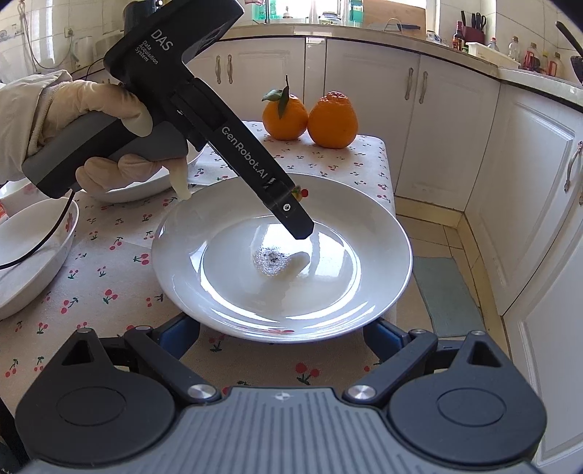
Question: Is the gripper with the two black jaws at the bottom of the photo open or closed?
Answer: The gripper is open, with its two jaws apart.

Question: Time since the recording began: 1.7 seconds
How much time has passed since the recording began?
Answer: 1.7 seconds have passed since the recording began.

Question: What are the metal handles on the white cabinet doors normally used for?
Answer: Pulling the doors open

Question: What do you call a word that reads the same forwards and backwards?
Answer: A palindrome

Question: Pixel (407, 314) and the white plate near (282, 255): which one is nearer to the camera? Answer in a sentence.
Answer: From the camera's viewpoint, the closer of pixel (407, 314) and the white plate near (282, 255) is the white plate near (282, 255).

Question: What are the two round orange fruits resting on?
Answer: The two orange fruits are on the table with the patterned cloth.

